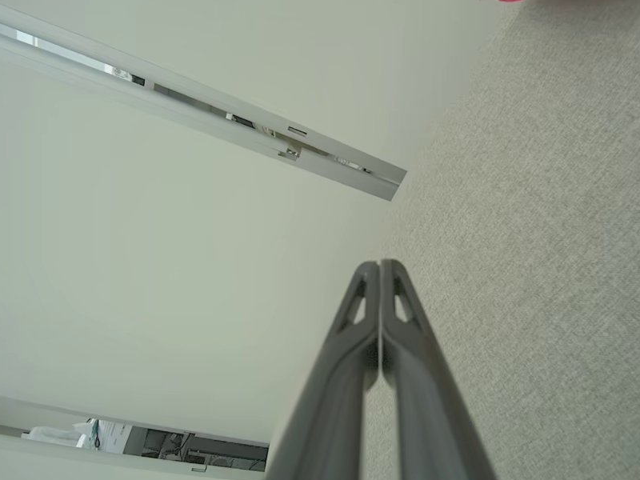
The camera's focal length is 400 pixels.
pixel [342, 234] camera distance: 892 mm.
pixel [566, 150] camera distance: 206 mm.
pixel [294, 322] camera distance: 1048 mm.
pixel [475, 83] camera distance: 348 mm.
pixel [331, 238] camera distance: 901 mm.
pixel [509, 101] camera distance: 277 mm.
